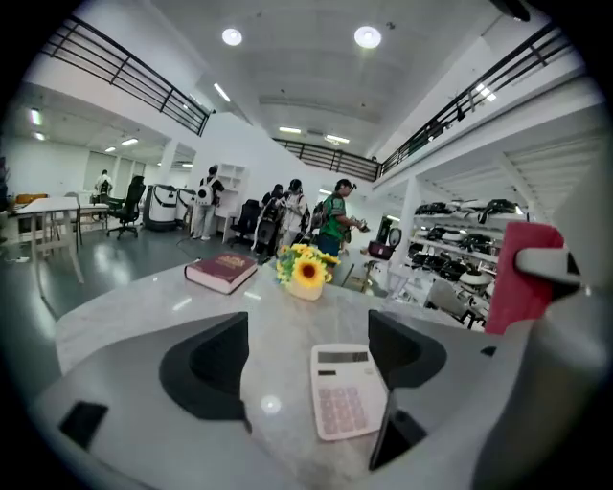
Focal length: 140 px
**How far is the spot at 231,153 to the spot at 432,185?
(A) 9.46 m
(B) 4.97 m
(C) 2.61 m**
B

**How far is the spot at 380,249 to the spot at 268,169?
(A) 13.07 m
(B) 3.11 m
(C) 6.37 m**
B

**How far is the spot at 213,250 to the spot at 311,249?
(A) 1.88 m
(B) 2.87 m**
B

